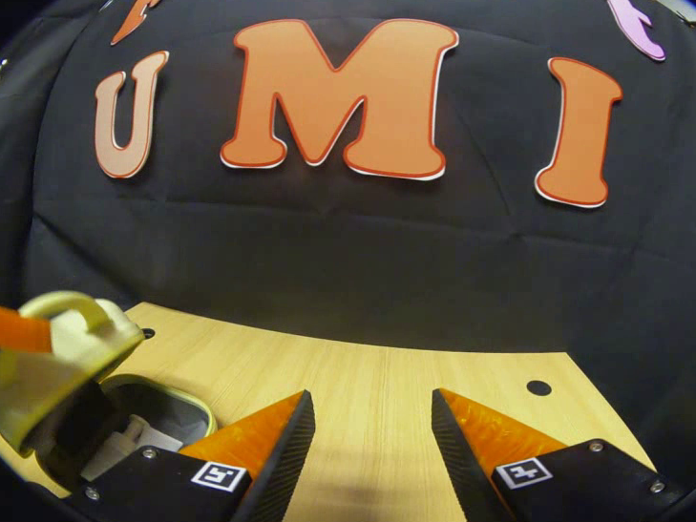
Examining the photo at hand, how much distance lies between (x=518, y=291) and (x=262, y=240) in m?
0.464

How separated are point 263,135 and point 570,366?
78.0 cm

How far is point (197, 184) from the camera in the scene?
48.3 cm

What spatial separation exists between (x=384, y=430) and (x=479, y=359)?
0.280 metres

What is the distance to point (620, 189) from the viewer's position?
1.166 feet

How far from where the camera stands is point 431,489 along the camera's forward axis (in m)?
0.266

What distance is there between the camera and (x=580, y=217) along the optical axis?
1.297 feet

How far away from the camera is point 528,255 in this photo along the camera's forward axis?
0.445m

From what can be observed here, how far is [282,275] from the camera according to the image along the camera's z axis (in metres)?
0.544

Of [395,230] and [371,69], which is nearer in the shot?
[371,69]

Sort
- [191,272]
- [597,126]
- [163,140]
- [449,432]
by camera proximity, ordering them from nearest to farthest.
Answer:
[449,432] < [597,126] < [163,140] < [191,272]

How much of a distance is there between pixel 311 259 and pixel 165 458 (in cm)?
45.7

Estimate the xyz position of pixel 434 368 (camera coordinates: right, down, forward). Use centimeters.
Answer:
(16.1, 23.0, 52.6)

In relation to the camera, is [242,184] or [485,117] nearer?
[485,117]

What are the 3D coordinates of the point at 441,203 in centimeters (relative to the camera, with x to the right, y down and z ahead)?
(13.8, -9.7, 43.3)

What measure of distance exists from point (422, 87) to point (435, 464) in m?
0.587

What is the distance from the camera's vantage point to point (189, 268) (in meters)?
0.575

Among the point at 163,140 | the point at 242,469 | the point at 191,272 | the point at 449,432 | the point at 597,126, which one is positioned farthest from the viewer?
the point at 191,272

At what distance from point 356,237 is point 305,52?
349mm

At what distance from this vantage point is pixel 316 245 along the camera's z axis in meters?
0.502

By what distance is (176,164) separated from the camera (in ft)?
1.543

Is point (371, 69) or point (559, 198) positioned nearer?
point (371, 69)

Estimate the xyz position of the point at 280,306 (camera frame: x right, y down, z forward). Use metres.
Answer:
(-0.133, 0.101, 0.581)
